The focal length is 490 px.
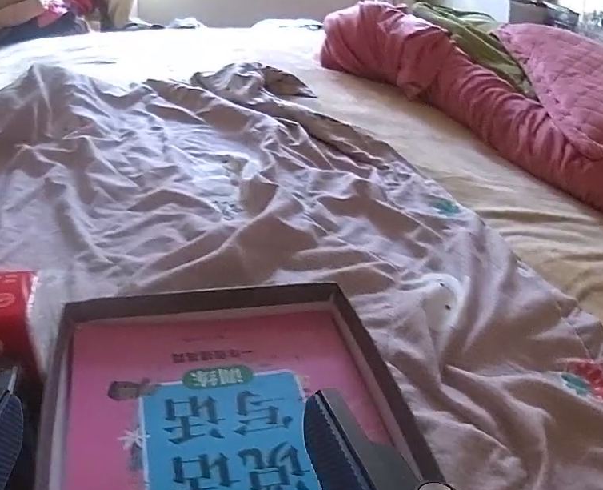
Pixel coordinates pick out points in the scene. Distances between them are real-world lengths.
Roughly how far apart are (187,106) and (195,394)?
632 millimetres

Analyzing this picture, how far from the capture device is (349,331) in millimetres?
387

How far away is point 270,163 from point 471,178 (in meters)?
0.328

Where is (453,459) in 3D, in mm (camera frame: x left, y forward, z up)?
(-105, 289, -133)

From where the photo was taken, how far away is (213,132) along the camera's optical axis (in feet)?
2.488

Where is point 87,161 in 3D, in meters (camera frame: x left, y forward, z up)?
(0.276, 0.598, 0.113)

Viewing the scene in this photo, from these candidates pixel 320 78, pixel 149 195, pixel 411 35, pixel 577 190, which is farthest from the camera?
pixel 320 78

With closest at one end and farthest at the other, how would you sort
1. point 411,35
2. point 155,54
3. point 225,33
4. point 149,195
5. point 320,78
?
point 149,195
point 411,35
point 320,78
point 155,54
point 225,33

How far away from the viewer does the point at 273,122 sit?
0.726 m

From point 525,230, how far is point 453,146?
283 millimetres

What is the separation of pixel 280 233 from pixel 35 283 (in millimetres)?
253

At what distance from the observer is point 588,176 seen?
682 millimetres

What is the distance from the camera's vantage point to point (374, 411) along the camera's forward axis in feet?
1.087

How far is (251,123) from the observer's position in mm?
749

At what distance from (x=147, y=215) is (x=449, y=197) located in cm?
38.3

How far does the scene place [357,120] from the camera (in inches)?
34.66

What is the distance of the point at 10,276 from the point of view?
0.978 feet

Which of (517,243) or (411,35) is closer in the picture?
(517,243)

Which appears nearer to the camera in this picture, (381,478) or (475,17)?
(381,478)

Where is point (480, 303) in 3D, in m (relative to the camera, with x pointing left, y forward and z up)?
(-0.168, 0.436, -0.051)

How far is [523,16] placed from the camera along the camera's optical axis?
2.327 metres

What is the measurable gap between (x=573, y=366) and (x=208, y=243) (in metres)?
0.364

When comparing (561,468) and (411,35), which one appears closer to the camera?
(561,468)
